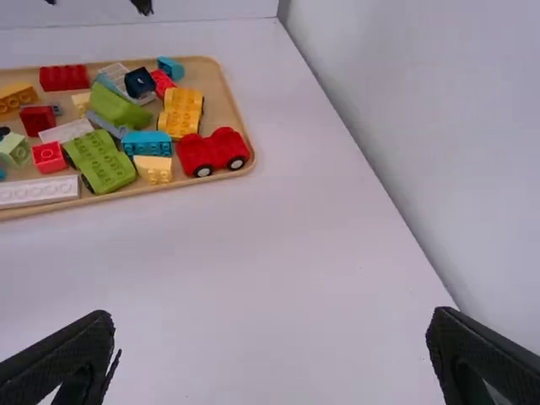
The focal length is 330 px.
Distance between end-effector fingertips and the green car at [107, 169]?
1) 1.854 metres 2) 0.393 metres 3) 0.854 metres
2
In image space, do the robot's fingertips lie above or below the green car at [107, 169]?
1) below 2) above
1
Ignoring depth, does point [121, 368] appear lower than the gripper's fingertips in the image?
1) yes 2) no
1
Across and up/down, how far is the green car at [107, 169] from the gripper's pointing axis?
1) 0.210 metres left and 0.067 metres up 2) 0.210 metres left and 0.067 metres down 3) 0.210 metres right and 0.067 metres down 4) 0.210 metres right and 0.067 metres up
2
